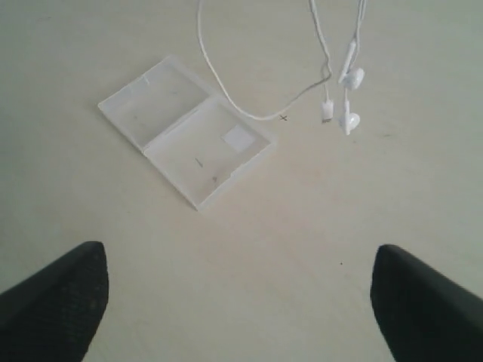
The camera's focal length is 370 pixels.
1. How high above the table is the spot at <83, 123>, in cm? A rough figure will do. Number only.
0
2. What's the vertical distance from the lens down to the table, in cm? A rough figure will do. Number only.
33
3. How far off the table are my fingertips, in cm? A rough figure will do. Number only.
21
